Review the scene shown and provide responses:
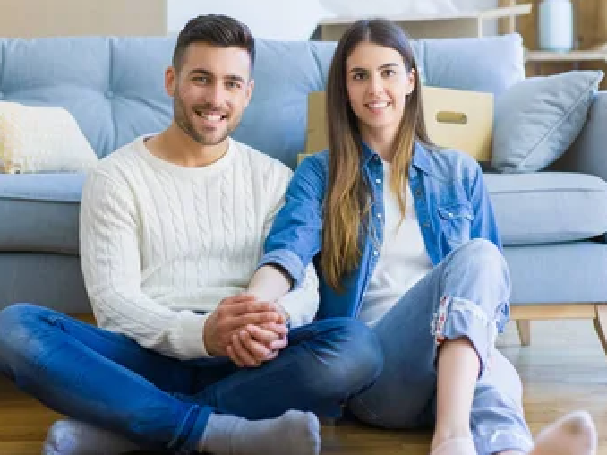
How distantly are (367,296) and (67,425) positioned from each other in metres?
0.57

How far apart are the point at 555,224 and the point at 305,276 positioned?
28.7 inches

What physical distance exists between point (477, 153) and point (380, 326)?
2.81 ft

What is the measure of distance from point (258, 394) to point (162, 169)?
44 centimetres

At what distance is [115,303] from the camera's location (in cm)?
198

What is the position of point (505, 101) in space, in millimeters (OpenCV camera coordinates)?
(479, -298, 2842)

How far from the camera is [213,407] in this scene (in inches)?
78.9

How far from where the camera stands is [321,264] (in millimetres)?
2124

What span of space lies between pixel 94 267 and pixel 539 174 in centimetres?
109

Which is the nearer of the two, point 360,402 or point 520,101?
point 360,402

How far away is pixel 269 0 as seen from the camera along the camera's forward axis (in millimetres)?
4720

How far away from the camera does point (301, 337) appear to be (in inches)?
76.8

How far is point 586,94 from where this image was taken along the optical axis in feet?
8.97

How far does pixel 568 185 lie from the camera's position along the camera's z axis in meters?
2.58

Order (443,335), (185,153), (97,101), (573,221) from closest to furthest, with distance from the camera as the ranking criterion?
(443,335) → (185,153) → (573,221) → (97,101)

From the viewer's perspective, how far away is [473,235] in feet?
7.13

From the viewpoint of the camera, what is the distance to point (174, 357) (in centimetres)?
201

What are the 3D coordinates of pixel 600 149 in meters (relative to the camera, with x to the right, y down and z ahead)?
(0.66, -0.17, 2.67)

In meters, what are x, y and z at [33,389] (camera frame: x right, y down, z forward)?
(-0.43, 0.26, 1.90)

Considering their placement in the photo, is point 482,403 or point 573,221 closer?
point 482,403

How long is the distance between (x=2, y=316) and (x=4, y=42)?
136cm

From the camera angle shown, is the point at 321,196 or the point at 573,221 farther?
the point at 573,221

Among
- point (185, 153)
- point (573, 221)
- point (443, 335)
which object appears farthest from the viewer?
point (573, 221)
